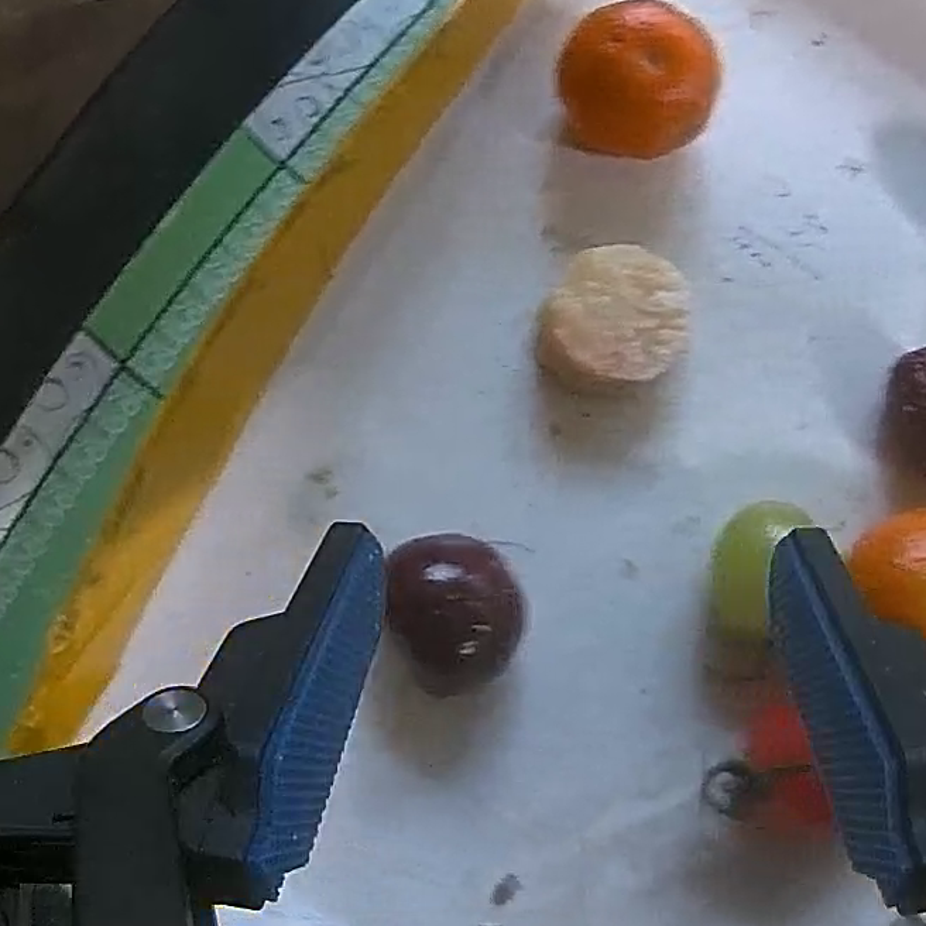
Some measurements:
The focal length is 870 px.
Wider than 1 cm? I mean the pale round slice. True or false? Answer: true
